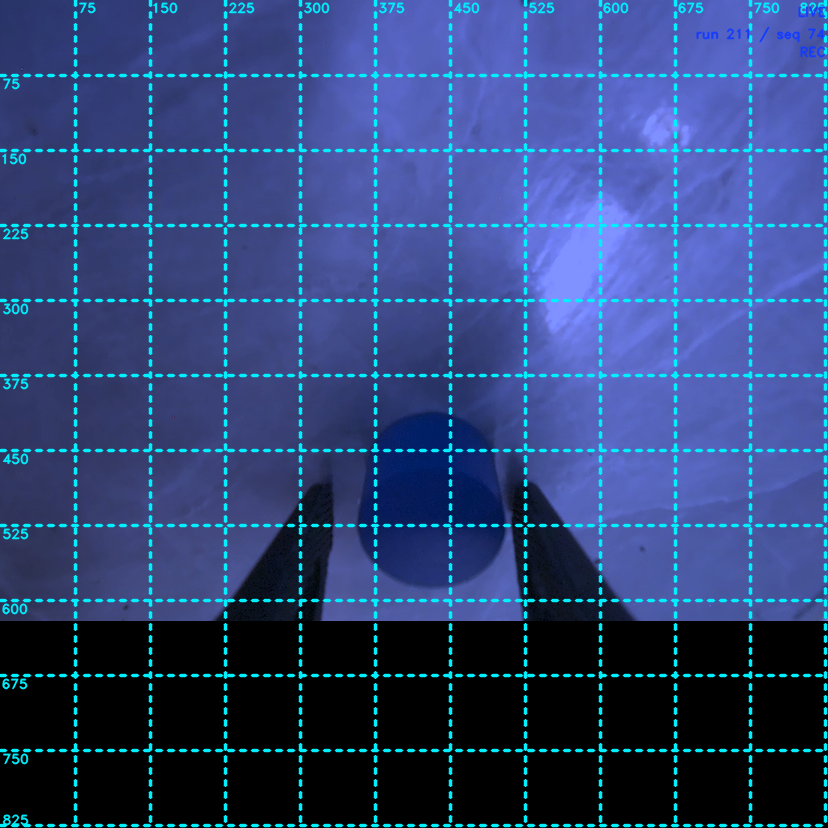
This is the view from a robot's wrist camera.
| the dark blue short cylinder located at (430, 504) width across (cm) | 2.8 |
